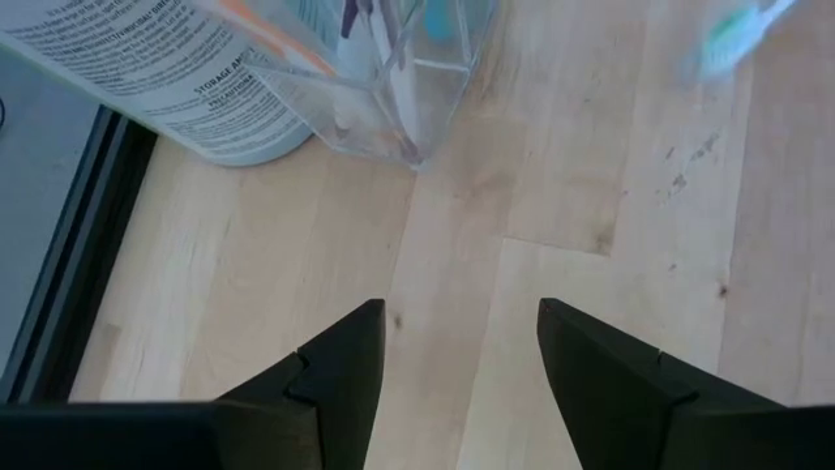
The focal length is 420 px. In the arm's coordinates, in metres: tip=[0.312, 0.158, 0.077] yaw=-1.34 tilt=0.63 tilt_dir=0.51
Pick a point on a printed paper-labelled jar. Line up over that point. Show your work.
Printed paper-labelled jar: pixel (171, 71)
Where the gripper would land: (481, 327)
Offset right in the image ≈ -0.098 m
Offset up in the image ≈ 0.086 m
Image right, in the arm's axes = (cos(yaw), sin(yaw)) = (cos(-1.34), sin(-1.34)) = (0.229, -0.973)
Image up, in the arm's axes = (-sin(yaw), cos(yaw)) = (0.973, 0.229)
Move = offset right × image right + offset up × image up = -0.098 × (0.229, -0.973) + 0.086 × (0.973, 0.229) = (0.061, 0.115) m
New position = tip + move = (0.312, 0.158) + (0.061, 0.115) = (0.373, 0.273) m
Length of the move = √(0.061² + 0.115²) = 0.130 m
Lined up before moving (within 0.02 m)? 0.130 ≥ 0.02, so no
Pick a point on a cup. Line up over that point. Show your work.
Cup: pixel (393, 78)
Where the gripper would land: (481, 327)
Offset right in the image ≈ -0.024 m
Offset up in the image ≈ 0.087 m
Image right, in the arm's axes = (cos(yaw), sin(yaw)) = (cos(-1.34), sin(-1.34)) = (0.229, -0.973)
Image up, in the arm's axes = (-sin(yaw), cos(yaw)) = (0.973, 0.229)
Move = offset right × image right + offset up × image up = -0.024 × (0.229, -0.973) + 0.087 × (0.973, 0.229) = (0.079, 0.043) m
New position = tip + move = (0.312, 0.158) + (0.079, 0.043) = (0.391, 0.201) m
Length of the move = √(0.079² + 0.043²) = 0.090 m
Lined up before moving (within 0.02 m)? 0.090 ≥ 0.02, so no
